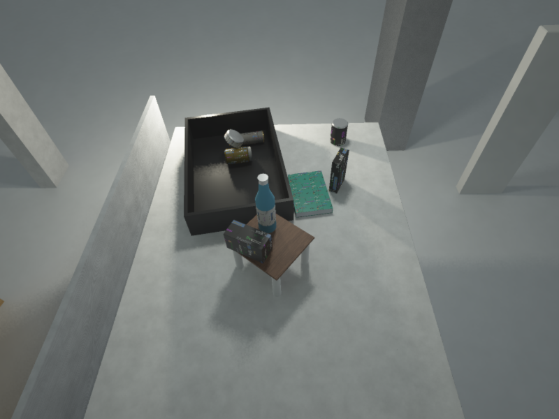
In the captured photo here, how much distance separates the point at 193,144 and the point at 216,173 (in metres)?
0.247

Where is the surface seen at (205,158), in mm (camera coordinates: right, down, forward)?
(-342, -238, 1611)

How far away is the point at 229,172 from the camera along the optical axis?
1.547 metres

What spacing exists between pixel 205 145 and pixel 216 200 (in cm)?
36.4

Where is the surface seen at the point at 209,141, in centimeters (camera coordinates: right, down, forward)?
(-33.8, -33.1, 168.8)

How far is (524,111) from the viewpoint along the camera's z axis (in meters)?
1.816

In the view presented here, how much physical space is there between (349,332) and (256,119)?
1.065 meters

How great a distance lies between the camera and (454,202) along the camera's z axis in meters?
2.270

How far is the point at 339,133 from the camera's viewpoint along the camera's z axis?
1577 millimetres

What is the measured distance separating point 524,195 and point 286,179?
1.848m

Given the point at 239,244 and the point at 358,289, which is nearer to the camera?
the point at 239,244

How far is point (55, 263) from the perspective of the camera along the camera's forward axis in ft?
6.776

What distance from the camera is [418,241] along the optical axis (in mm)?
2081

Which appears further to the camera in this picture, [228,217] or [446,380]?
[228,217]

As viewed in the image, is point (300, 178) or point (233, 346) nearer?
point (233, 346)

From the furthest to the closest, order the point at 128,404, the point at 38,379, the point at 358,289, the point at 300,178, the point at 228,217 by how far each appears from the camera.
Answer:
the point at 300,178, the point at 228,217, the point at 358,289, the point at 128,404, the point at 38,379

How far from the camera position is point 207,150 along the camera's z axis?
1646 millimetres

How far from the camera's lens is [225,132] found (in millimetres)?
1705

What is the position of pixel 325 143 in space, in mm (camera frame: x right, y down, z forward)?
(218, -315, 1655)

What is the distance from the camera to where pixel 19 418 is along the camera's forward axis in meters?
0.800

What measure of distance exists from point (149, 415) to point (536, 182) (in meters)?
2.634

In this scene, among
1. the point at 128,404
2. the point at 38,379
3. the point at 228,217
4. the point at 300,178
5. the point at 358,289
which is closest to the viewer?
the point at 38,379

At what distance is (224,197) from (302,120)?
164.8 centimetres
